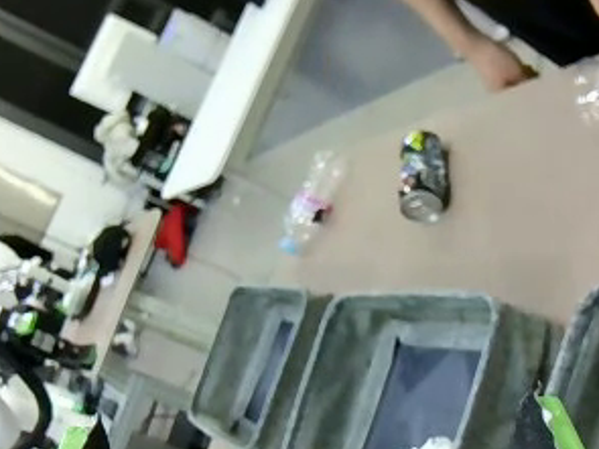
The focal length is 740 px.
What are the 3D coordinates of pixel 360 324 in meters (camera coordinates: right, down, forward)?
(0.068, 0.111, 0.828)

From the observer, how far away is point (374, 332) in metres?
0.83

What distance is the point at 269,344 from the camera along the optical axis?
3.728ft

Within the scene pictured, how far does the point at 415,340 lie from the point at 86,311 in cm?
211.4

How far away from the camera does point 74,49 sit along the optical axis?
19.209 feet

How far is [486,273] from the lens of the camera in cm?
74.7

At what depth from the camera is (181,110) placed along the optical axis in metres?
4.41

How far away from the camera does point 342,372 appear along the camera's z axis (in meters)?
0.82

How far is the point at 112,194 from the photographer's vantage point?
20.906ft

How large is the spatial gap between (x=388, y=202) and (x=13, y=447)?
2.167 feet

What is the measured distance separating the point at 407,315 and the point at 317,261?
0.35 meters

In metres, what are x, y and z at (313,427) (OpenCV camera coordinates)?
(0.016, 0.223, 0.800)

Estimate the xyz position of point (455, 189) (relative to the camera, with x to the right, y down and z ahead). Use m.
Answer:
(0.185, -0.041, 0.867)

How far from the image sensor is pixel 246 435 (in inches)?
41.50

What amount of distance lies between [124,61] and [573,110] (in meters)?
3.93

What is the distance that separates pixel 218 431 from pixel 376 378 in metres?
0.35

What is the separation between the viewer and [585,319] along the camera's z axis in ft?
1.66
